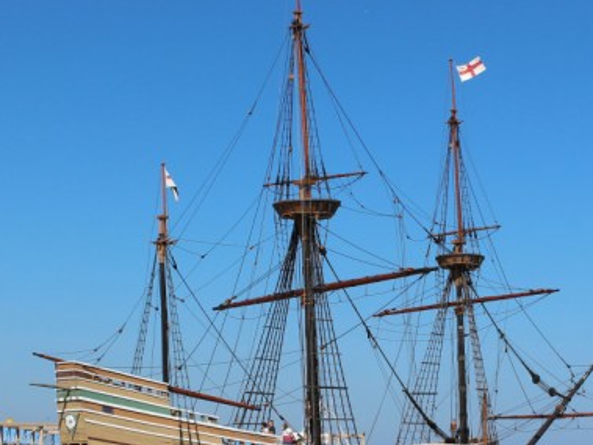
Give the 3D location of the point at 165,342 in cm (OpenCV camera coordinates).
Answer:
(-635, 580, 6167)

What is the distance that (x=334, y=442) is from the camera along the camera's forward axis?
196 feet

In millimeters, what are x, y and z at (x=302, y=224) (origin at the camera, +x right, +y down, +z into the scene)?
(308, 122, 61677)

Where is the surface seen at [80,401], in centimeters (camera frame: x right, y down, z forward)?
(-859, 714, 5080)

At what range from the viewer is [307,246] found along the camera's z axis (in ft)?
202

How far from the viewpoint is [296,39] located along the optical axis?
63307 millimetres

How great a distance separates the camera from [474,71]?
7316 cm

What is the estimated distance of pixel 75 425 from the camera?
1997 inches

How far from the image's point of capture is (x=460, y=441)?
248 ft

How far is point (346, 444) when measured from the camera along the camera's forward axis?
197 feet

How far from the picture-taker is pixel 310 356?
60562mm

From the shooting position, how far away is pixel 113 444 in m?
51.3
